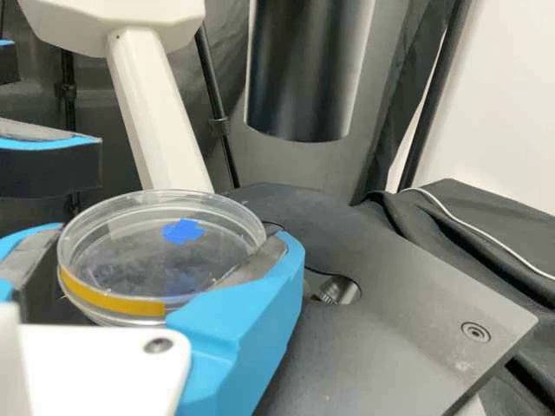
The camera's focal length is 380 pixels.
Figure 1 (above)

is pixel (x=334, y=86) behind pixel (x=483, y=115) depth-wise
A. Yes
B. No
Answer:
B.
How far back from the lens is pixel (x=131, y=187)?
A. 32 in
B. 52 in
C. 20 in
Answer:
A.
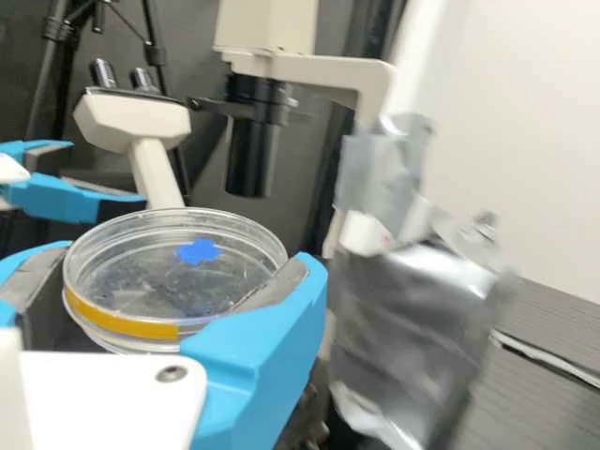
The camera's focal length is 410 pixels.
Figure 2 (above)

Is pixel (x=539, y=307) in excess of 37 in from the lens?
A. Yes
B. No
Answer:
B.
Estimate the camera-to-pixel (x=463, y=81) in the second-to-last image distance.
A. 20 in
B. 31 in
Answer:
B.
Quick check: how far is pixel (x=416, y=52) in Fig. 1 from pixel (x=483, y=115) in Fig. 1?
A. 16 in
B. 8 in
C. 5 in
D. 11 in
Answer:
B.
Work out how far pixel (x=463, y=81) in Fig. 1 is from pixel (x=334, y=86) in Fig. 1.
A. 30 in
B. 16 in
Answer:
A.
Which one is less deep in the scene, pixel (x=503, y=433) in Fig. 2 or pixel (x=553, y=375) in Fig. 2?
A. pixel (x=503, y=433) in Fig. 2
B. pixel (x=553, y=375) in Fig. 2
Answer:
A.
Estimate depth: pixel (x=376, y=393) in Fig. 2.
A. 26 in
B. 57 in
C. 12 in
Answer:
C.
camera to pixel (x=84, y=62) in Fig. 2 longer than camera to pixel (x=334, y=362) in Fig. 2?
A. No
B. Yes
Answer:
B.
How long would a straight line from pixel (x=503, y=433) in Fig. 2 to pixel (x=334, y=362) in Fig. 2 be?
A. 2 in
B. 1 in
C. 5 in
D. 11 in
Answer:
C.
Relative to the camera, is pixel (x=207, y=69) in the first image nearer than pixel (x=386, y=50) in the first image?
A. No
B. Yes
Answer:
B.
